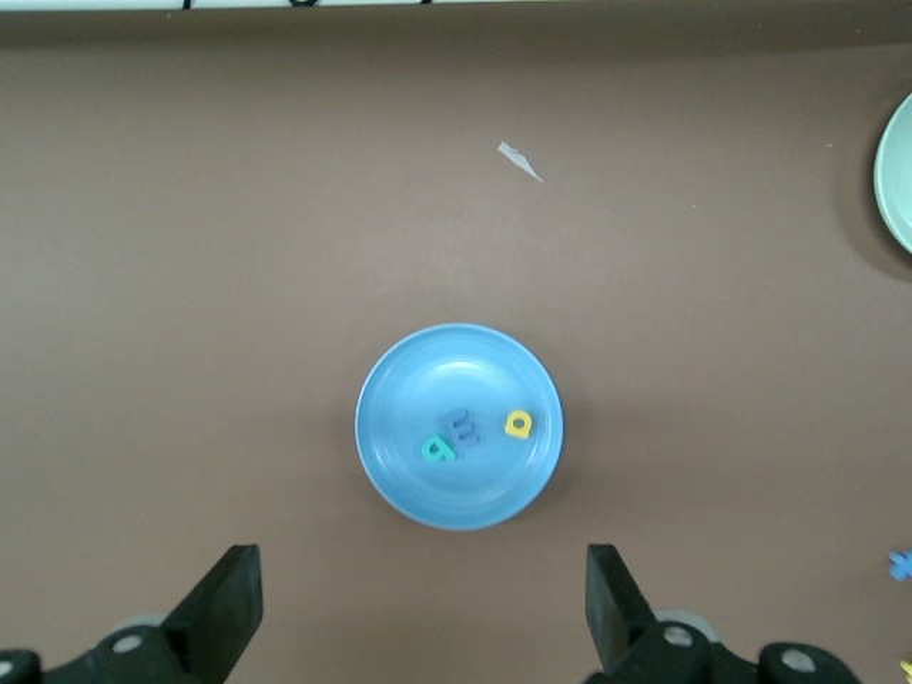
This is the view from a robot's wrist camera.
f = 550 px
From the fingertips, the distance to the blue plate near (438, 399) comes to 382 millimeters.
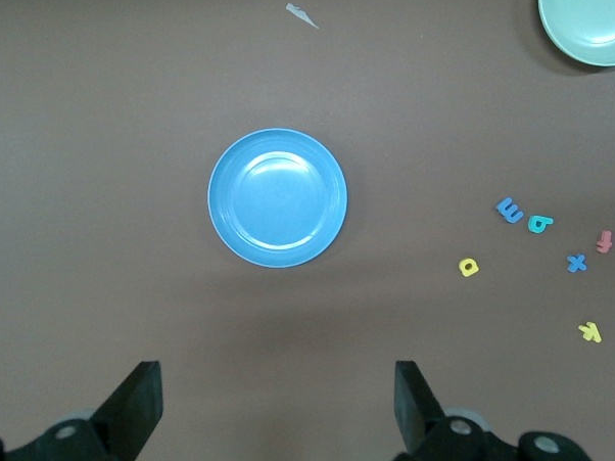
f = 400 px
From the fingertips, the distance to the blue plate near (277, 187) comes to 431 millimeters.
